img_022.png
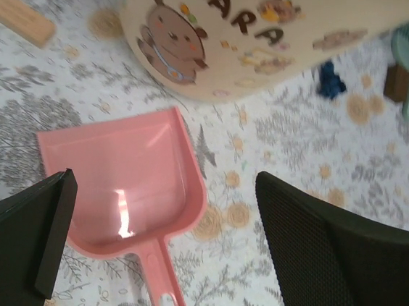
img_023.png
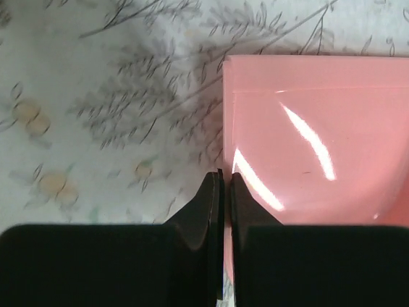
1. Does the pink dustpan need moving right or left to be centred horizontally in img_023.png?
left
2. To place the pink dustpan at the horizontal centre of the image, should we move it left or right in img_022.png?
right
